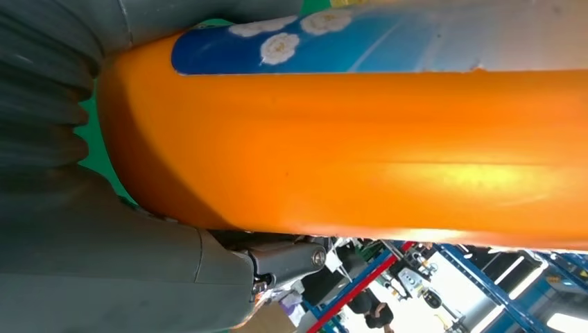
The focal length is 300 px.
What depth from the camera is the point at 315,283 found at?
100.2cm

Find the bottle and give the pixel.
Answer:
(382, 159)
